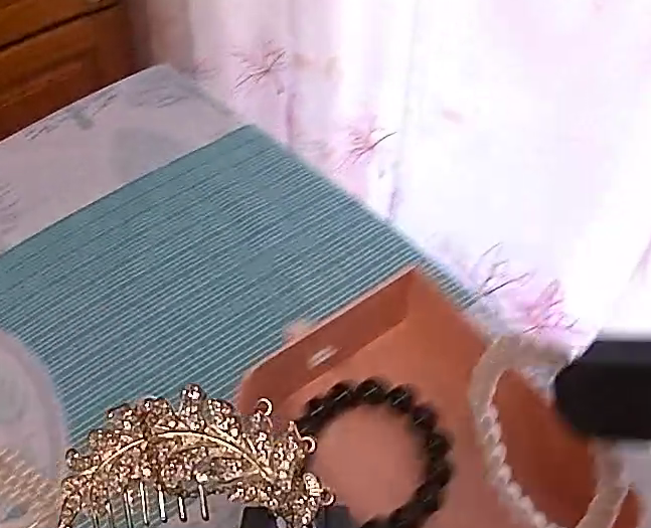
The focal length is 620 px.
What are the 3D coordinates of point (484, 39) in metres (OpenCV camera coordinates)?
(0.106, -0.153, 0.389)

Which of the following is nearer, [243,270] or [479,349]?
[479,349]

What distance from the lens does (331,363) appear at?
32.5 cm

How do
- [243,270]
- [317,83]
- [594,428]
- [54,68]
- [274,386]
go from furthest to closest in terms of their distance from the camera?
[54,68] → [317,83] → [243,270] → [274,386] → [594,428]

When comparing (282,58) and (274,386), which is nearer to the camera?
(274,386)

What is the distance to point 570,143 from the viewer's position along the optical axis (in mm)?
415

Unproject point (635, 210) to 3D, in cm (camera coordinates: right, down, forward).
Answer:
(23.0, -4.6, 42.0)

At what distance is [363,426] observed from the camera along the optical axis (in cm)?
31.3

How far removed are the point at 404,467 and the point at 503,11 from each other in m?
0.29

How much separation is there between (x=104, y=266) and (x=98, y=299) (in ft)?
0.09

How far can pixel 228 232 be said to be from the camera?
0.40 meters

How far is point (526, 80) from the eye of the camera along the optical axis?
39.5 cm

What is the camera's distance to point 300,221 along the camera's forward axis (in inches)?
16.23

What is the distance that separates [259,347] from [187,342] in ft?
0.14

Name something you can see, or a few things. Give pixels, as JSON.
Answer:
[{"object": "gold filigree hair comb", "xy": [194, 453]}]

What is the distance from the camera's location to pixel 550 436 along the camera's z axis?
11.24 inches

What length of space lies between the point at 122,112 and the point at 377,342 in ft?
1.00

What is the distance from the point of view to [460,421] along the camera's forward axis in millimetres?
317
